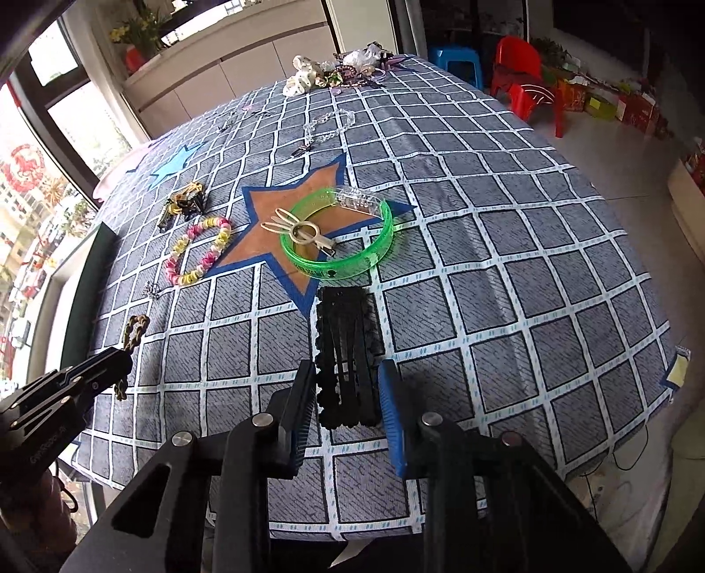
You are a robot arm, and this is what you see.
Give a pixel on a black hair clip, and its distance along the optical axis in cm. Write "None" for anything that's not in the picture. Answer: x=346, y=353, 13.0 cm
